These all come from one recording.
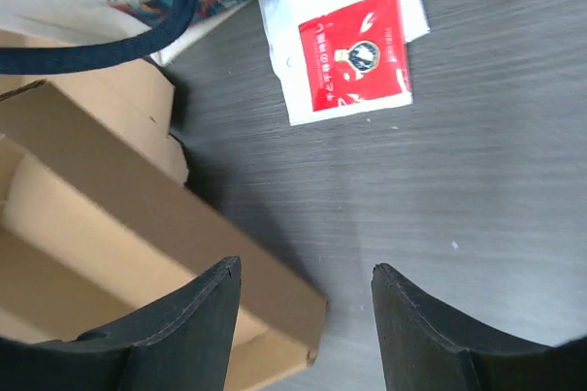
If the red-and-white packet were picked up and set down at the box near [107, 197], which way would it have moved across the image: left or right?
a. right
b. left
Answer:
b
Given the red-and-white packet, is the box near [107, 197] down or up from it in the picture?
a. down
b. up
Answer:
a
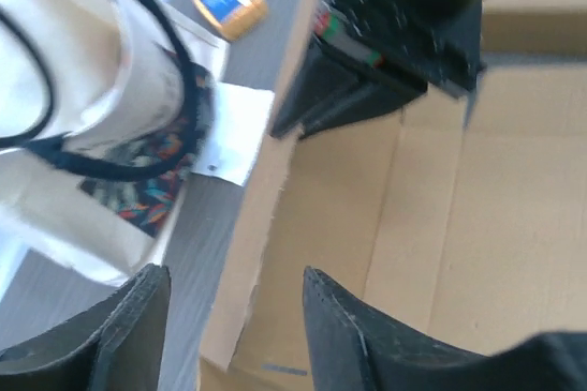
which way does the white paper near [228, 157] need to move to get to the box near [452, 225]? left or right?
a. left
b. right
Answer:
b
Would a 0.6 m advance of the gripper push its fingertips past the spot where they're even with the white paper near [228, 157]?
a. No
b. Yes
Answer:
b
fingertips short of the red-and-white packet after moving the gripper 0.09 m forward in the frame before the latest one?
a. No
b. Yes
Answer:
b
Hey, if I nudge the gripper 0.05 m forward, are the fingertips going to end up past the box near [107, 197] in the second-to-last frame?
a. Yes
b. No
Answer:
b
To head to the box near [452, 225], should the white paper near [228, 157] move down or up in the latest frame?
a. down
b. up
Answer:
a
